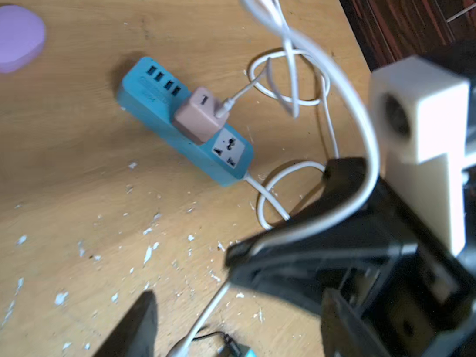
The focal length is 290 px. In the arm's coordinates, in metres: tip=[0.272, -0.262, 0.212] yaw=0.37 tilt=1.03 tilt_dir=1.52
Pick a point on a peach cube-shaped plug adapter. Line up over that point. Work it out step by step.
Peach cube-shaped plug adapter: at (198, 124)
Where the gripper would land: (98, 290)
Offset right in the picture ≈ 0.052 m
Offset up in the picture ≈ 0.132 m
Picture right, in the arm's axes = (cos(yaw), sin(yaw)) = (cos(0.37), sin(0.37)) = (0.932, 0.362)
Picture up, in the arm's axes = (-sin(yaw), cos(yaw)) = (-0.362, 0.932)
Move = offset right · picture right + offset up · picture up = 0.052 · (0.932, 0.362) + 0.132 · (-0.362, 0.932) = (0.001, 0.142) m
Target = tip + move = (0.272, -0.262) + (0.001, 0.142) = (0.273, -0.120) m
Length of the move = √(0.001² + 0.142²) = 0.142 m
Already lined up (within 0.02 m)? 0.142 ≥ 0.02, so no
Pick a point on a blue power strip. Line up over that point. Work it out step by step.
Blue power strip: at (151, 93)
Where the gripper would land: (98, 290)
Offset right in the picture ≈ 0.013 m
Offset up in the picture ≈ 0.167 m
Picture right, in the arm's axes = (cos(yaw), sin(yaw)) = (cos(0.37), sin(0.37)) = (0.932, 0.362)
Picture up, in the arm's axes = (-sin(yaw), cos(yaw)) = (-0.362, 0.932)
Move = offset right · picture right + offset up · picture up = 0.013 · (0.932, 0.362) + 0.167 · (-0.362, 0.932) = (-0.048, 0.160) m
Target = tip + move = (0.272, -0.262) + (-0.048, 0.160) = (0.224, -0.102) m
Length of the move = √((-0.048)² + 0.160²) = 0.167 m
Already lined up (within 0.02 m)? 0.167 ≥ 0.02, so no
